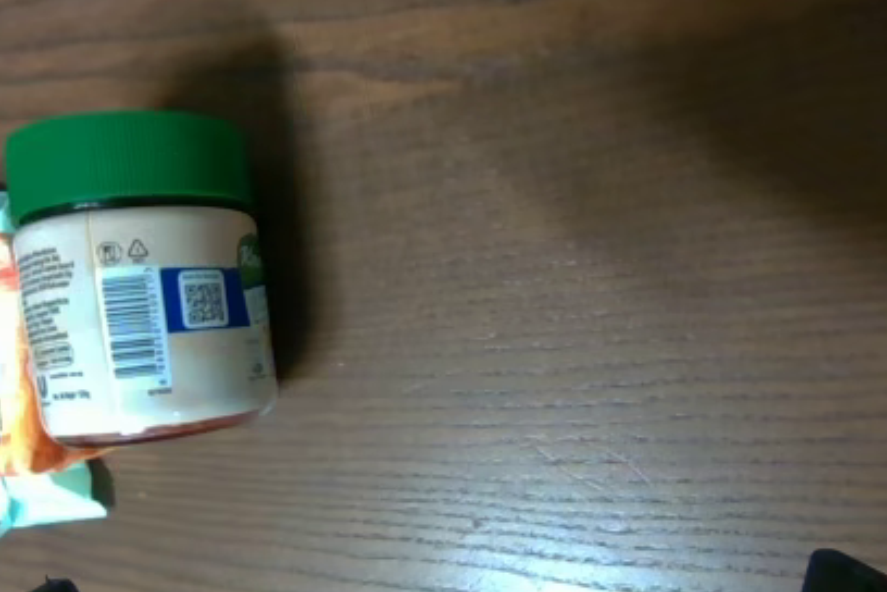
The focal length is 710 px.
If the jar gets towed away from the middle of the image, which side goes last, right or left?
=> right
If you stood in front of the camera, facing it, which way, right or left, would you turn your head to look straight at the jar?
=> right
